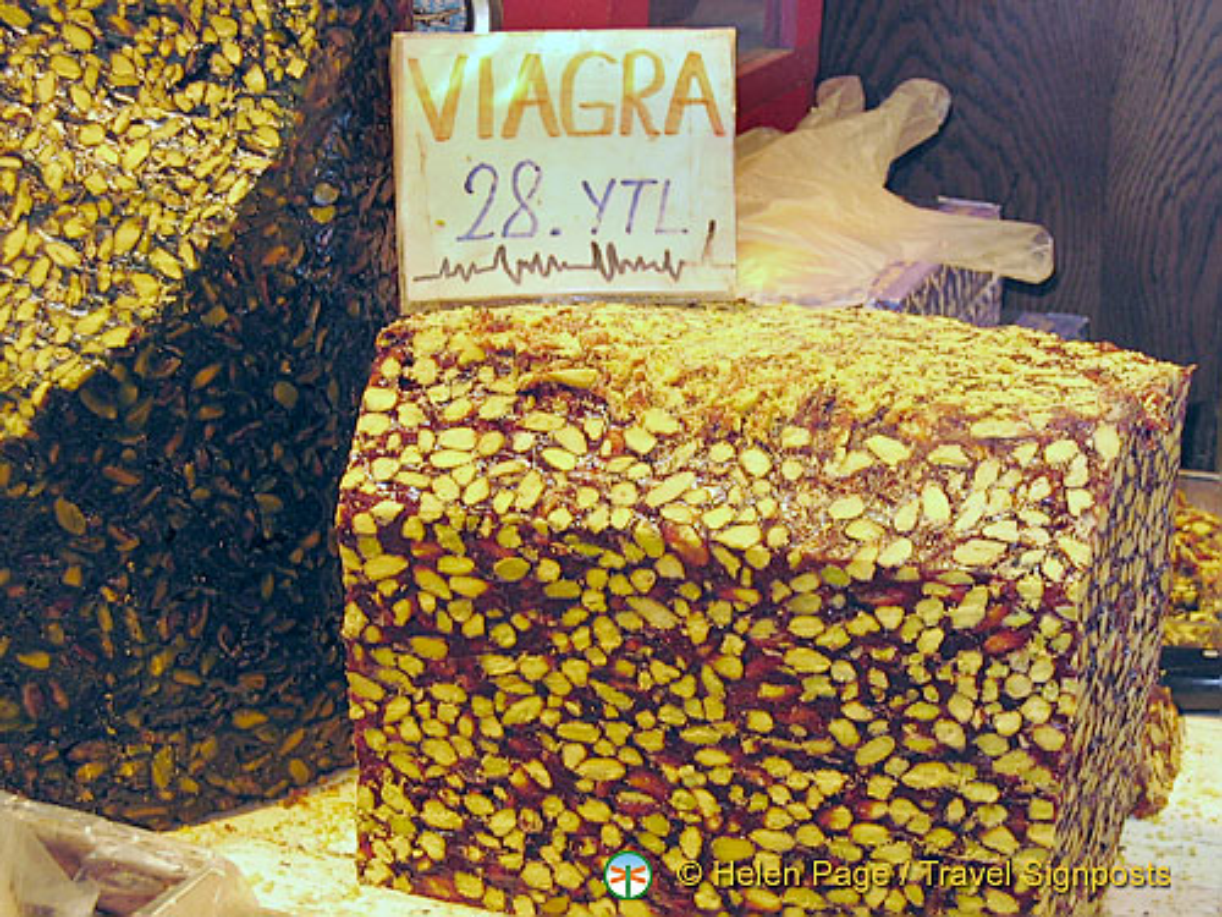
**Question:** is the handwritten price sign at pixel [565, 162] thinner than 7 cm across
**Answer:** no

